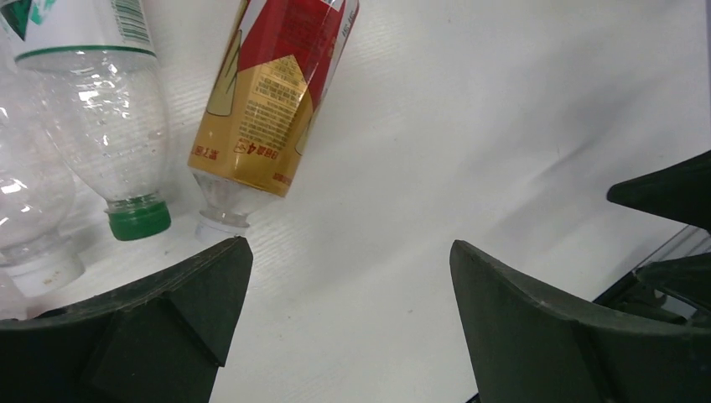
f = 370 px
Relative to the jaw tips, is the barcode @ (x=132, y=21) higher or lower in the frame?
higher
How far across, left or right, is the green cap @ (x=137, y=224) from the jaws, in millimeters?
left by 125 mm
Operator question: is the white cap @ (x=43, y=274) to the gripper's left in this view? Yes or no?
yes
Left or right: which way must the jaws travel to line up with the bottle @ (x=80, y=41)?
left
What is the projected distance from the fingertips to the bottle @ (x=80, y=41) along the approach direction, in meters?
about 0.085 m
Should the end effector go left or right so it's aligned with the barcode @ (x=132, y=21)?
left
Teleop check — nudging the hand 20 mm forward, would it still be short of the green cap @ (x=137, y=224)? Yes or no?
yes
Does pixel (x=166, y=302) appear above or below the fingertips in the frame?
below
